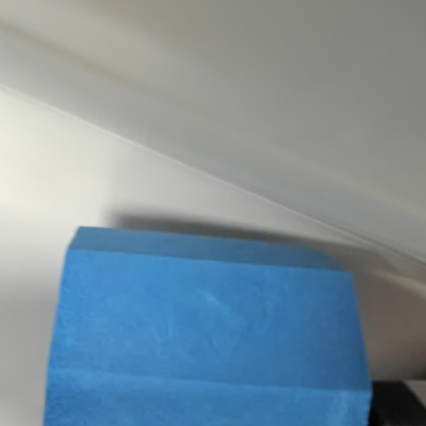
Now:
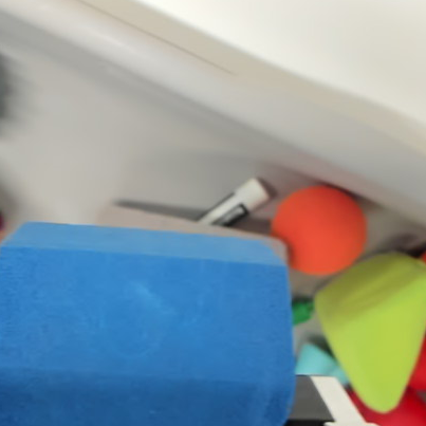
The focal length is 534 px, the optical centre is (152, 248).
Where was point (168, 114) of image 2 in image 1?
[226, 180]
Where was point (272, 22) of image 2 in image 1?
out of view
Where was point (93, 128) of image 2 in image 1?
[5, 221]
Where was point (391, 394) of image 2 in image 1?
out of view
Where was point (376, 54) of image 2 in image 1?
out of view
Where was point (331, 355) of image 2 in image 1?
out of view
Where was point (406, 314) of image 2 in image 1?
out of view
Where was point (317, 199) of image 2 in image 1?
out of view
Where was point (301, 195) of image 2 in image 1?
out of view
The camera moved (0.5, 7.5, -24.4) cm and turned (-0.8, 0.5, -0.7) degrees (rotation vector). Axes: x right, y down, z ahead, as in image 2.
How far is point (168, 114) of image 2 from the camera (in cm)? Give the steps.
Match in image 1: (226, 180)
Lens distortion: small
With the camera's turn undone = (226, 180) rotated by (0.8, -0.5, 0.7) degrees = (222, 173)
Shift in y = 173 - 114 = 59 px
Pixels from centre = 173 - 248 = -75 px
Depth = (focal length × move down - pixels from centre × move ahead) / shift = (534 × 7.5 - (-75) × (-24.4)) / 59 = (4005 - 1830) / 59 = 2175 / 59 = 36.9 cm
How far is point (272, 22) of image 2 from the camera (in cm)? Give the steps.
Match in image 1: out of view, so can't triangulate
Depth by eye ≈ 35.5 cm
